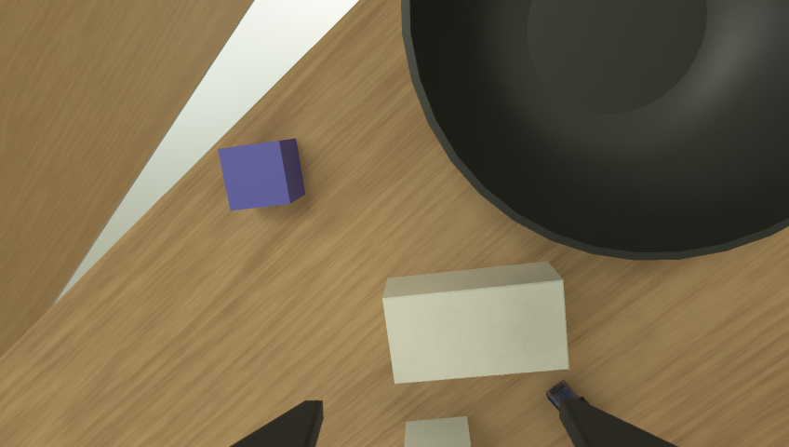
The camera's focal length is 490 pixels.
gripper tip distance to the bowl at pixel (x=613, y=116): 15.2 cm.
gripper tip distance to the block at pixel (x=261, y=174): 12.4 cm.
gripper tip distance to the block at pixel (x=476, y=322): 7.1 cm.
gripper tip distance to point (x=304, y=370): 12.9 cm.
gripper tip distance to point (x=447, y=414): 12.0 cm.
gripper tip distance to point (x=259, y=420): 15.7 cm.
